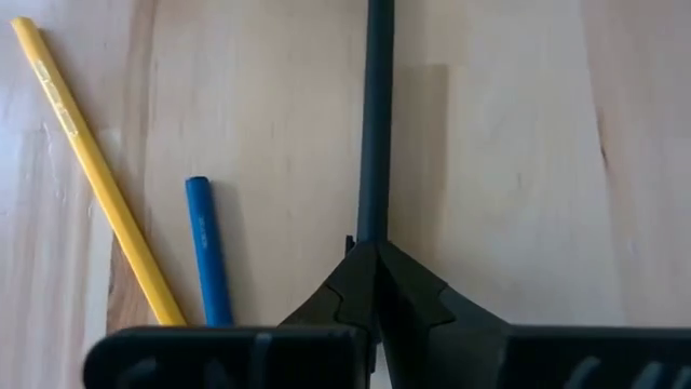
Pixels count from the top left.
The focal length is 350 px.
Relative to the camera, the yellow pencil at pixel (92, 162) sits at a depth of 4.9 inches.
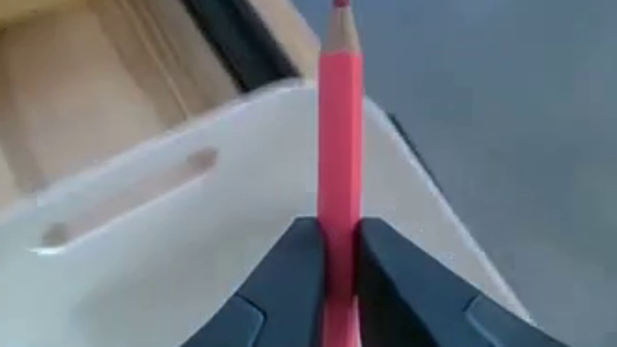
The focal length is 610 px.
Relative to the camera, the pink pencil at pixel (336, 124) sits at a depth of 3.9 inches.
